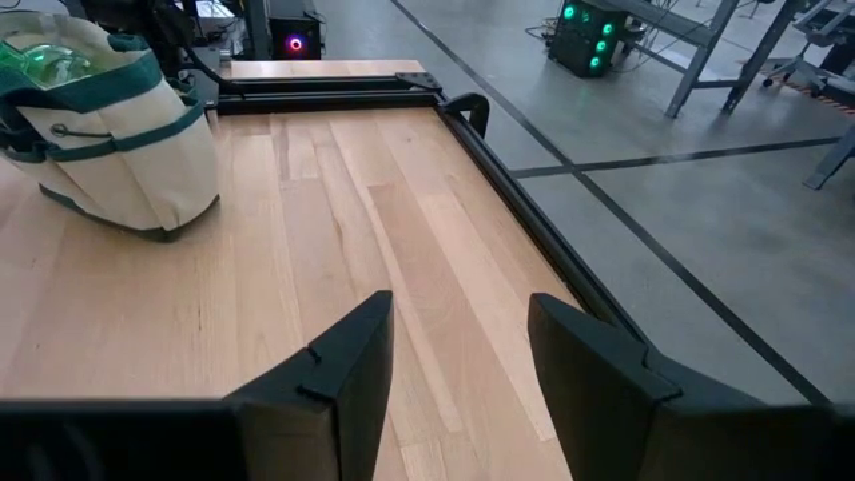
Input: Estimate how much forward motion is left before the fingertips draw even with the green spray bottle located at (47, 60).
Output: Approx. 0.24 m.
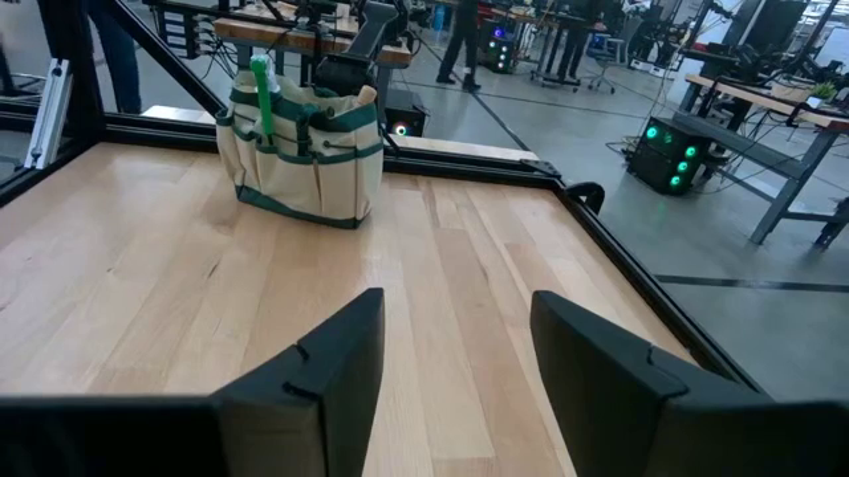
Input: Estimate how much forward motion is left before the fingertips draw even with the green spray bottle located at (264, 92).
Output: Approx. 0.35 m.
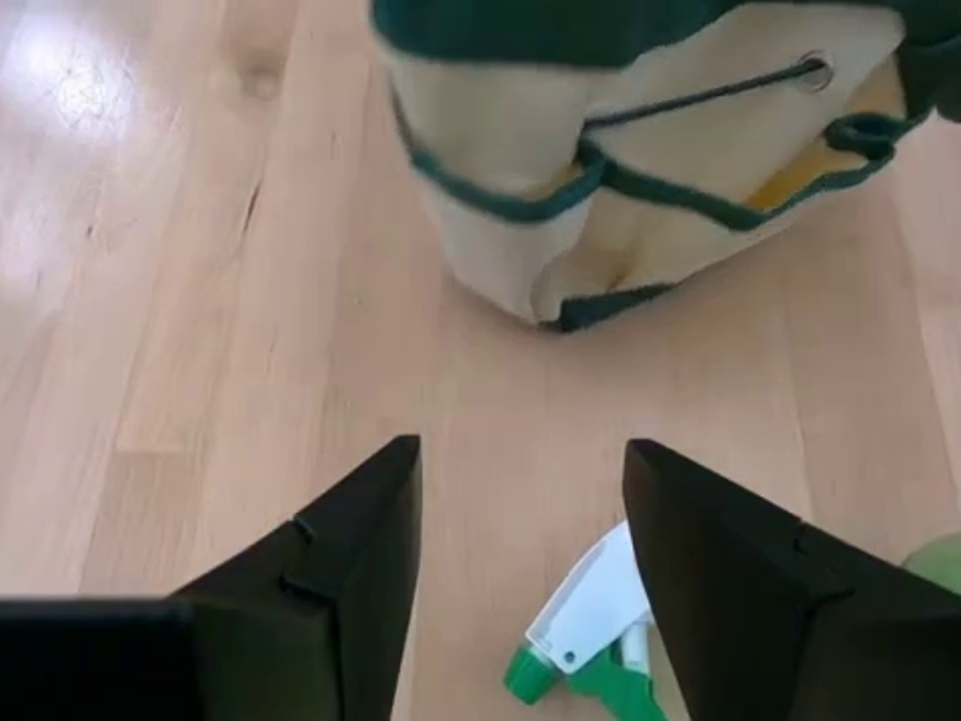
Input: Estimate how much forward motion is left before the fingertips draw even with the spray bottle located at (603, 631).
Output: Approx. 0.07 m.
